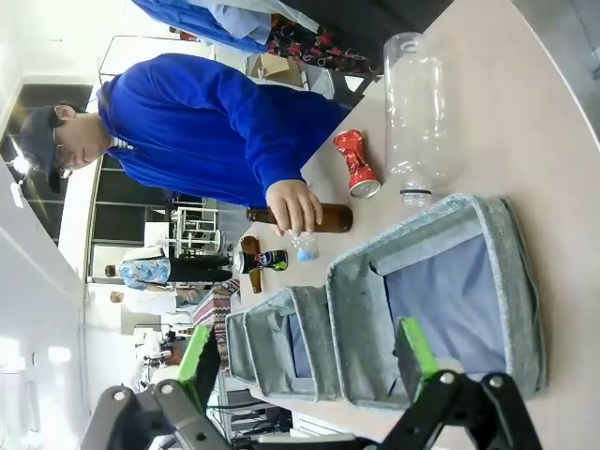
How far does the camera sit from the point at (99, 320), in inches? About 194.2 inches
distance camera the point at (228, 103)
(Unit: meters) About 0.670 meters
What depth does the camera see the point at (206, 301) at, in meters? About 2.517 meters
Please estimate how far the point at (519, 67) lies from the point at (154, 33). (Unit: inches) About 191.2 inches
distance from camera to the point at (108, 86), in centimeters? About 69.8 centimeters
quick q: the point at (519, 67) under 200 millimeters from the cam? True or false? False
